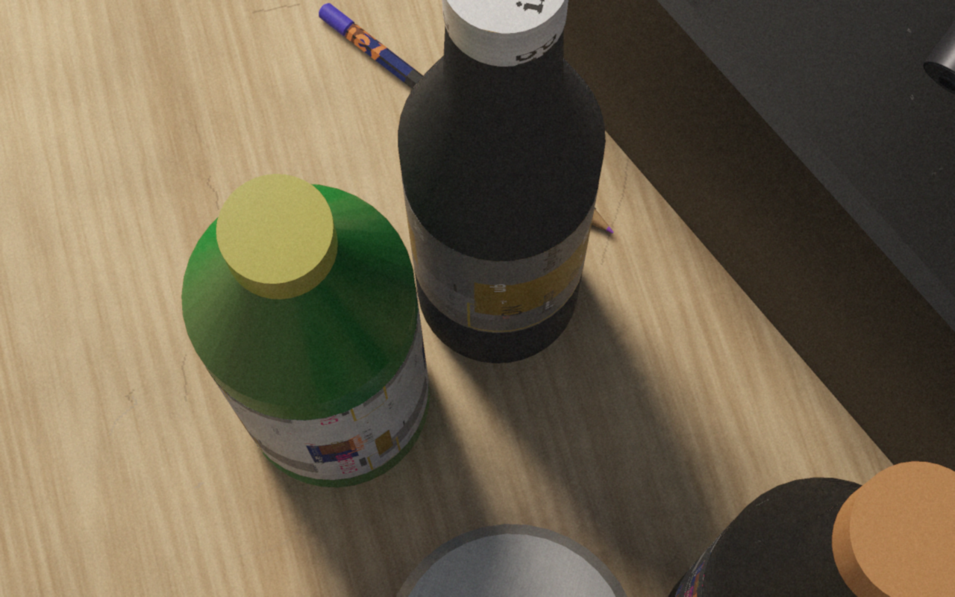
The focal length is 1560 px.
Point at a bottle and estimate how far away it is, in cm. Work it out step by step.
Position in the image: (310, 328)
Endpoints: (220, 390), (411, 265)
Apparent span = sqrt((411 - 220)**2 + (390 - 265)**2) = 228 px
True span ~ 6.6 cm
Depth = focal length * true span / apparent span = 1560 * 6.6 / 228 = 45.2 cm
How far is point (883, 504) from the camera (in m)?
0.32
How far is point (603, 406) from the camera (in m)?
0.57
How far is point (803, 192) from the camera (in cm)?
47.8
